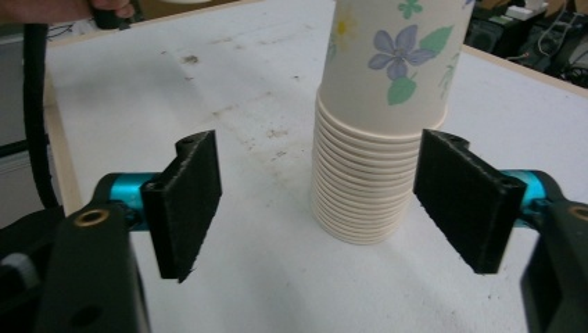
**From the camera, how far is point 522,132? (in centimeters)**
The distance from the camera to point 522,132 is 30.4 cm.

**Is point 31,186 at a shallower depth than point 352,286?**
no

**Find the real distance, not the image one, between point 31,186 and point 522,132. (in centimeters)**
The distance of point 31,186 from point 522,132 is about 152.8 cm.

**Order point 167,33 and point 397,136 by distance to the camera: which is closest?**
Between point 167,33 and point 397,136, the one more in the foreground is point 397,136.

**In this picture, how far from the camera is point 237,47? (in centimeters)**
The distance from the camera to point 237,47 is 44.8 cm.

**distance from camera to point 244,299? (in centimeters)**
Point 244,299 lies at roughly 18.6 cm from the camera.

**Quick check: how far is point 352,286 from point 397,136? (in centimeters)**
As the crow flies, point 352,286 to point 397,136 is 10.3 cm.

